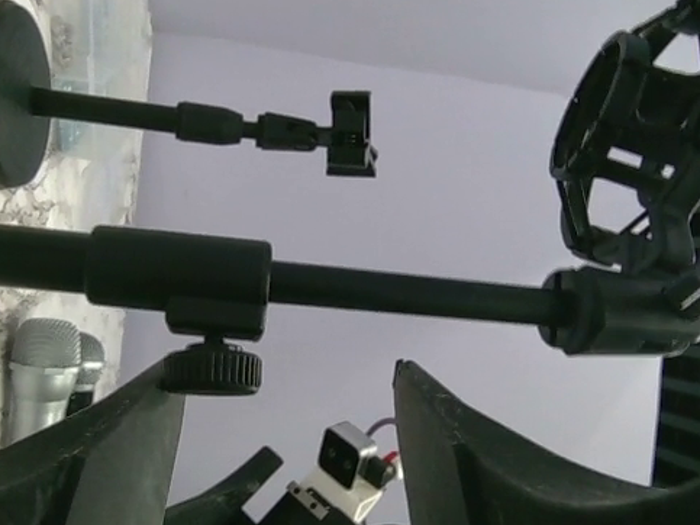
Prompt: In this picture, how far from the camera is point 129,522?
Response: The distance from the camera to point 129,522 is 10 cm.

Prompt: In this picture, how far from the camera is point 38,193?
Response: The distance from the camera to point 38,193 is 42 cm.

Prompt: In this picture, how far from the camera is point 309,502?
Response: The distance from the camera to point 309,502 is 45 cm.

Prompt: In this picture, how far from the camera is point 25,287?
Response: The distance from the camera to point 25,287 is 12 cm.

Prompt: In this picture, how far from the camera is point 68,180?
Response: The distance from the camera to point 68,180 is 50 cm.

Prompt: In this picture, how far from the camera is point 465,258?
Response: The distance from the camera to point 465,258 is 101 cm.

